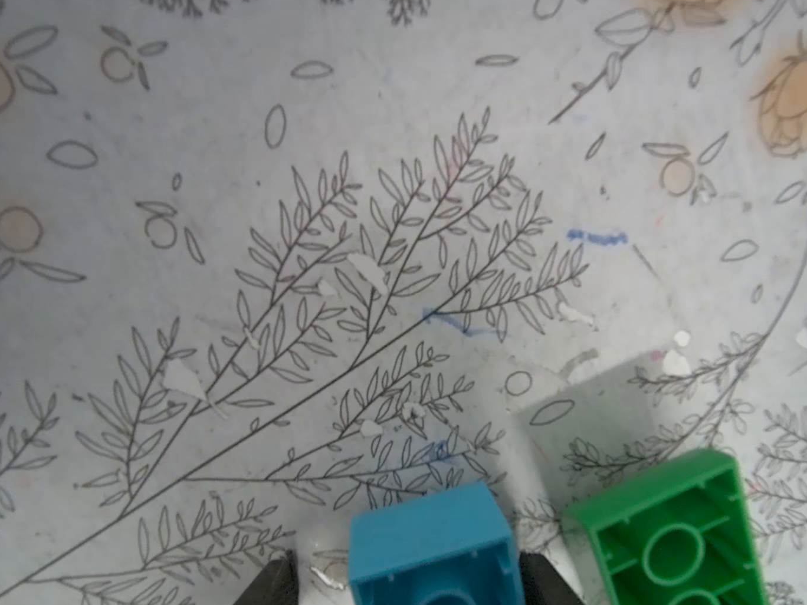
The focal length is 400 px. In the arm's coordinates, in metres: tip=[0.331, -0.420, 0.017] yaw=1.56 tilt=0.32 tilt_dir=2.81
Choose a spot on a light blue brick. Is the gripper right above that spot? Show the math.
Light blue brick: pixel (435, 579)
Spot straight below the gripper: (400, 572)
Error right in the picture ≈ 0.006 m
Error up in the picture ≈ 0.010 m
Picture right, in the arm's axes = (cos(yaw), sin(yaw)) = (cos(1.56), sin(1.56)) = (0.011, 1.000)
Picture up, in the arm's axes = (-sin(yaw), cos(yaw)) = (-1.000, 0.011)
Move = error right × picture right + error up × picture up = 0.006 × (0.011, 1.000) + 0.010 × (-1.000, 0.011) = (-0.010, 0.006) m
Goal = tip + move = (0.331, -0.420) + (-0.010, 0.006) = (0.321, -0.414) m
Length of the move = √((-0.010)² + 0.006²) = 0.012 m
Lined up (within 0.02 m)? 0.012 < 0.02, so yes
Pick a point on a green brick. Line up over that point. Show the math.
Green brick: pixel (678, 560)
Spot straight below the gripper: (400, 572)
Error right in the picture ≈ 0.060 m
Error up in the picture ≈ 0.009 m
Picture right, in the arm's axes = (cos(yaw), sin(yaw)) = (cos(1.56), sin(1.56)) = (0.011, 1.000)
Picture up, in the arm's axes = (-sin(yaw), cos(yaw)) = (-1.000, 0.011)
Move = error right × picture right + error up × picture up = 0.060 × (0.011, 1.000) + 0.009 × (-1.000, 0.011) = (-0.008, 0.060) m
Goal = tip + move = (0.331, -0.420) + (-0.008, 0.060) = (0.323, -0.360) m
Length of the move = √((-0.008)² + 0.060²) = 0.061 m
Lined up already (within 0.02 m)? 0.061 ≥ 0.02, so no
